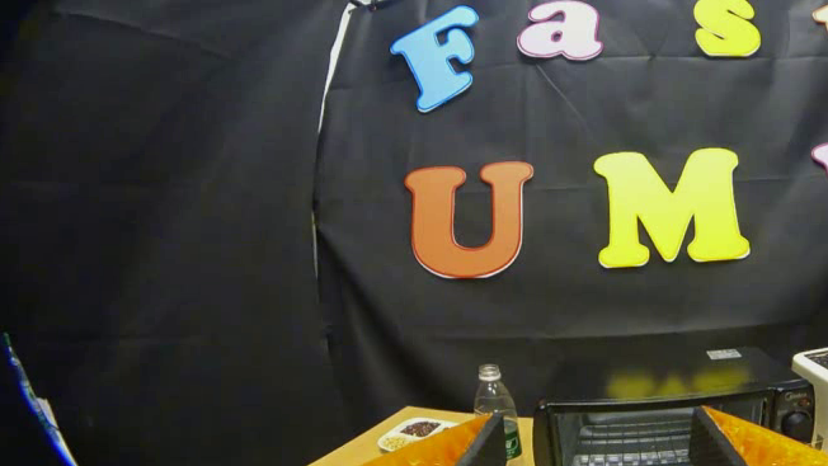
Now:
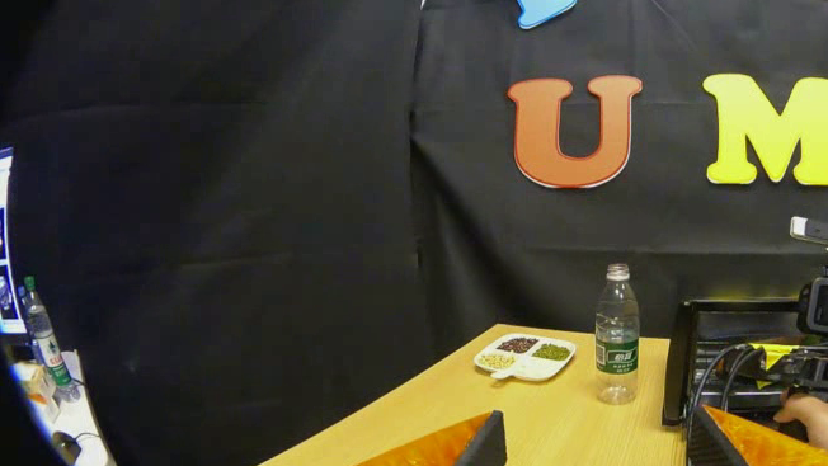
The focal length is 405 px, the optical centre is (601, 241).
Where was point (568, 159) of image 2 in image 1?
[463, 249]
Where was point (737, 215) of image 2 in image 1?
[632, 296]
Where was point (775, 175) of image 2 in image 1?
[668, 255]
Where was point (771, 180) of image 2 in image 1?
[665, 260]
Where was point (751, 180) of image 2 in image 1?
[644, 262]
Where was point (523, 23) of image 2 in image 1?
[421, 106]
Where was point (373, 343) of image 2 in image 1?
[293, 423]
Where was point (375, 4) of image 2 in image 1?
[284, 86]
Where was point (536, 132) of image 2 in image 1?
[432, 222]
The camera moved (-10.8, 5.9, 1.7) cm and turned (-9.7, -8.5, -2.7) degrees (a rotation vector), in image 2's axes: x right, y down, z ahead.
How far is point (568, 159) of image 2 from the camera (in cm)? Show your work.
Same point in image 1: (463, 249)
Lens distortion: too large to triangulate
Depth ≈ 91.7 cm
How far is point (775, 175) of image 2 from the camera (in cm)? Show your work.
Same point in image 1: (668, 255)
Lens distortion: too large to triangulate
Depth ≈ 84.3 cm
